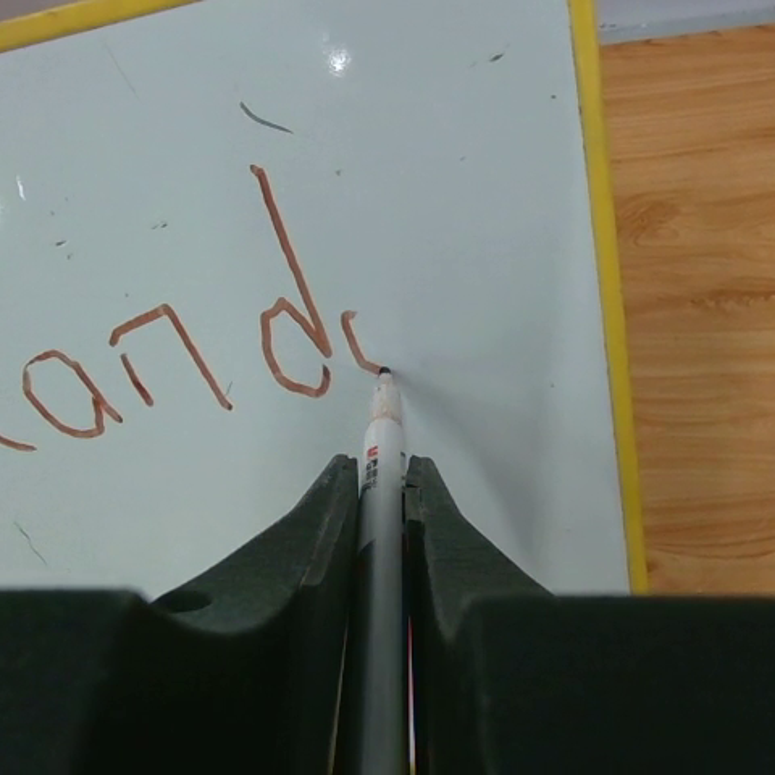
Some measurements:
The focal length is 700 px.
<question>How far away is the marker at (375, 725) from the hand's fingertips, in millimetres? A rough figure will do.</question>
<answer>67 millimetres, roughly.</answer>
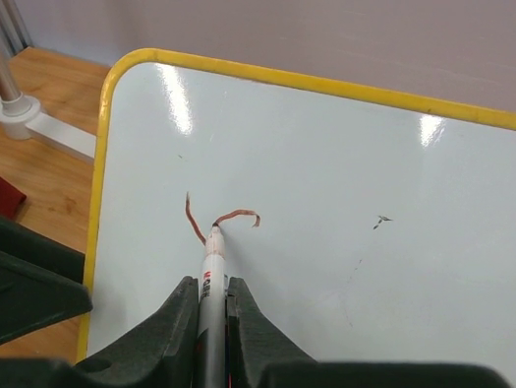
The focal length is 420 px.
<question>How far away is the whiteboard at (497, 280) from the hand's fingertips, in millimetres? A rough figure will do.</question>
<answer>114 millimetres, roughly.</answer>
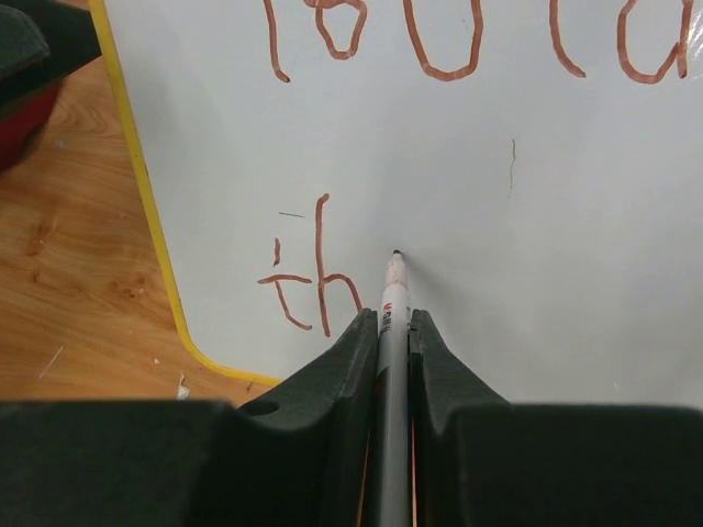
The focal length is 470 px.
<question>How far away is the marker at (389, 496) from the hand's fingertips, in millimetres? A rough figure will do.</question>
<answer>70 millimetres, roughly.</answer>
